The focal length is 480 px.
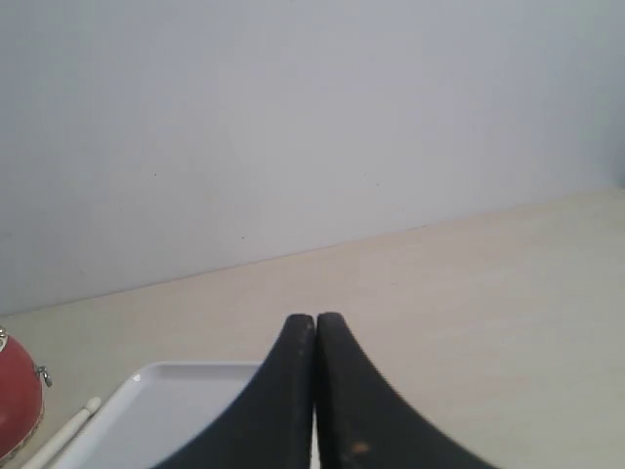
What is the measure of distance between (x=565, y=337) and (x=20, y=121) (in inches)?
25.99

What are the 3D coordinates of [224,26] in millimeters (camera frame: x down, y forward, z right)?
(-220, 565, -102)

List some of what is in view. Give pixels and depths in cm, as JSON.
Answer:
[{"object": "tray", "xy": [167, 410], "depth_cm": 44.4}]

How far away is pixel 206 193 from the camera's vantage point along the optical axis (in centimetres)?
66.8

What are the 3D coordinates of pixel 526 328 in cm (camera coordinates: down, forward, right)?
(10.5, 44.8, 19.9)

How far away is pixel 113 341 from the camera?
0.589 metres

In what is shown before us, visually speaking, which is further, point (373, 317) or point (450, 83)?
point (450, 83)

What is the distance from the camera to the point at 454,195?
2.225 feet

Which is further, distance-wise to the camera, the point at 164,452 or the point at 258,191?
the point at 258,191

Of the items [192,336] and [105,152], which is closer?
[192,336]

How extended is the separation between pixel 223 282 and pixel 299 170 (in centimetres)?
19.0

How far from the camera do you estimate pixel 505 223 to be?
2.159ft

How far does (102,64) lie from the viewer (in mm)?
585

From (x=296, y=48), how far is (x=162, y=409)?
41.8 centimetres

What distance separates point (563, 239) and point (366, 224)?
251 mm

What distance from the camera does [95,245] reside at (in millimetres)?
705

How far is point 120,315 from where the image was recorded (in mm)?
651

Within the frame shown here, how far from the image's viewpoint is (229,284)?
667 millimetres
